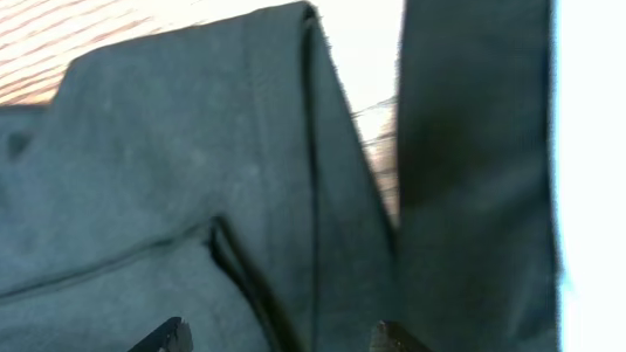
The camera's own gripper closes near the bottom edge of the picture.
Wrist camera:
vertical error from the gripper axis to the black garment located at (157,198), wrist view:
Up by 7 millimetres
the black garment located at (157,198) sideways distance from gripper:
Left by 51 millimetres
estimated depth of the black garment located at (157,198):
157 millimetres
